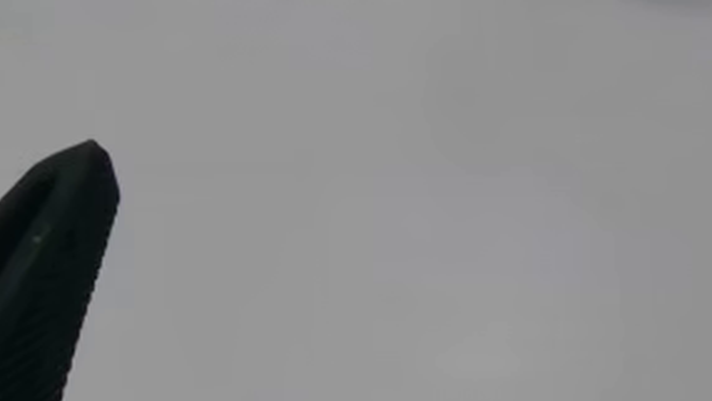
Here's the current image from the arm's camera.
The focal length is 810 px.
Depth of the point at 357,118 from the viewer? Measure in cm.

About 36.0 cm

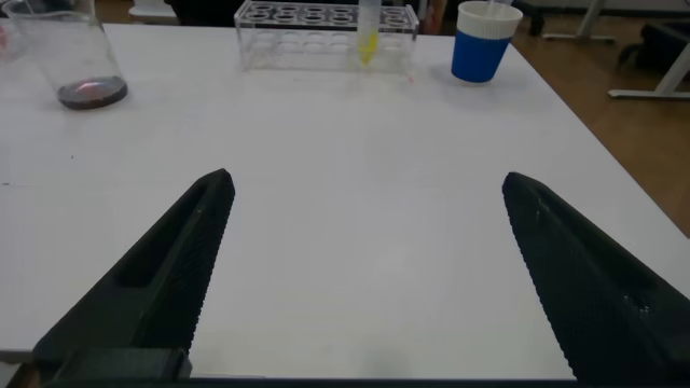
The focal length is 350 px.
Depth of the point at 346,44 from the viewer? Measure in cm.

About 55.6 cm

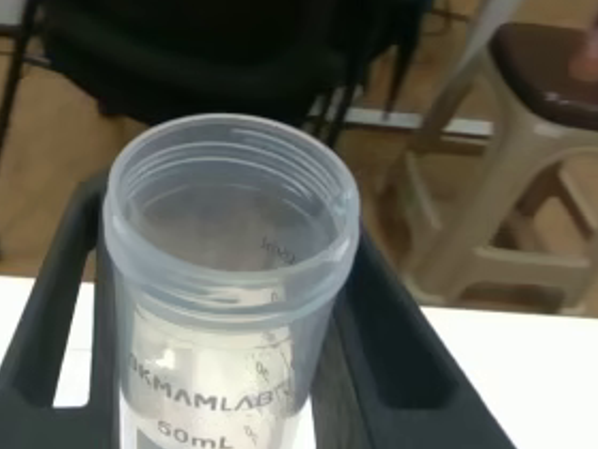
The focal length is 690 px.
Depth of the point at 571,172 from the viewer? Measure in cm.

About 198.6 cm

